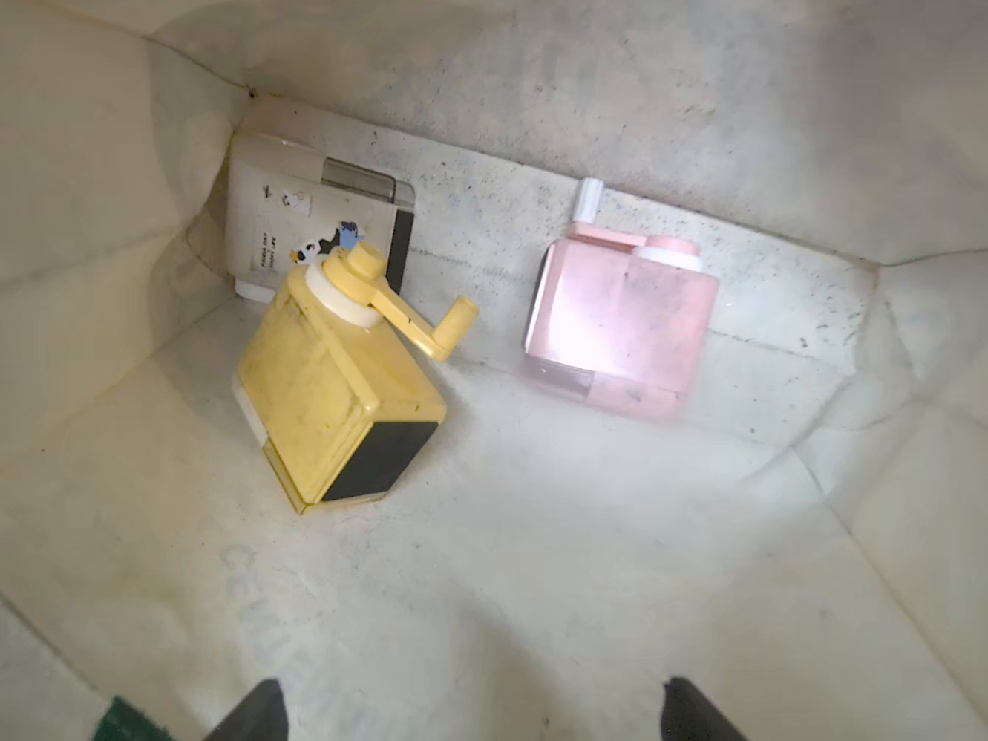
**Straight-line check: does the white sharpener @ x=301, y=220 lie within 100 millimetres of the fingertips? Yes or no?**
no

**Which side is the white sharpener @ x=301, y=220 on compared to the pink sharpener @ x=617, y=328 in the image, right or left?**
left

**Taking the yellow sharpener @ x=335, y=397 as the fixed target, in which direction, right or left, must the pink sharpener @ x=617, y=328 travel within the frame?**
left

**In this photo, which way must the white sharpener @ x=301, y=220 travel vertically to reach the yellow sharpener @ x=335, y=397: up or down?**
down

